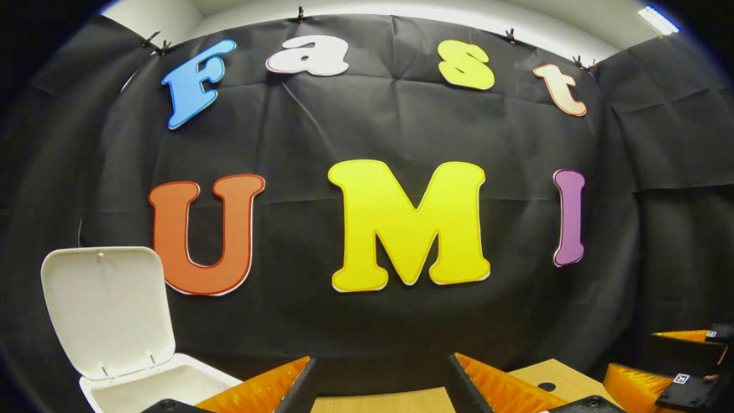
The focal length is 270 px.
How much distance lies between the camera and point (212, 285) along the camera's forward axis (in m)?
0.491

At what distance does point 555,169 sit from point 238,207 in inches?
31.41

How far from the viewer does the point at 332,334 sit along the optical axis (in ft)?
1.605

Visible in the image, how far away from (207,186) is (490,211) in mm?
652

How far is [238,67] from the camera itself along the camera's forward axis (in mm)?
647

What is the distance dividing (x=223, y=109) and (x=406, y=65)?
0.502m

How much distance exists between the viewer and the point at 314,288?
1.662ft

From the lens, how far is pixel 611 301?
534mm

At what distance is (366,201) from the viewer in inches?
21.50

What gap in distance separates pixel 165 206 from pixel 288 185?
0.326 m

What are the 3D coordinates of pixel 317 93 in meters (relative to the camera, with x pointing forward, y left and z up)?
(0.624, 0.130, 0.331)

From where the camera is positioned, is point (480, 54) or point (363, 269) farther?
point (480, 54)

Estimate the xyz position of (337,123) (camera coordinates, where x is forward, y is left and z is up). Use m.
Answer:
(0.603, 0.071, 0.222)

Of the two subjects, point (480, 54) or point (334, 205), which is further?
point (480, 54)

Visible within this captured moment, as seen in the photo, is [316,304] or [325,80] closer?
[316,304]

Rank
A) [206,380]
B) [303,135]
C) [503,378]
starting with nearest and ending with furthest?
[503,378] → [206,380] → [303,135]

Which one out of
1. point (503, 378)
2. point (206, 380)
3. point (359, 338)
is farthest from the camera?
point (359, 338)

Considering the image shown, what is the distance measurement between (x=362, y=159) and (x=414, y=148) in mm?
123

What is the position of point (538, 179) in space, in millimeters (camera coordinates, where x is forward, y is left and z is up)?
(589, -435, 99)

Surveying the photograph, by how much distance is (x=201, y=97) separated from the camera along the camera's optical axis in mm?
606

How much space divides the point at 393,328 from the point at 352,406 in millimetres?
251

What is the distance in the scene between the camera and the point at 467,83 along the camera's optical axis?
0.649 metres

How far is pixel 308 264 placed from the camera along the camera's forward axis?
517mm
